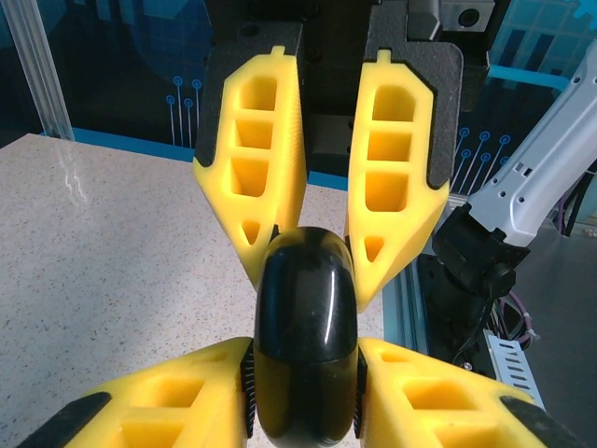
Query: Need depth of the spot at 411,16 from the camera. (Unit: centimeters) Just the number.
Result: 9.6
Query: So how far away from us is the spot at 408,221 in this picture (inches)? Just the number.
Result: 3.4
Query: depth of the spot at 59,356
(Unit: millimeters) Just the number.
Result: 371
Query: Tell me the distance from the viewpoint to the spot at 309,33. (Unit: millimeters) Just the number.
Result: 115
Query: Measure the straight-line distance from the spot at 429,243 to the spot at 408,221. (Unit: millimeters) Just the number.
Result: 531
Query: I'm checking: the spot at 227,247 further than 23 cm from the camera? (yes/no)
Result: Yes.
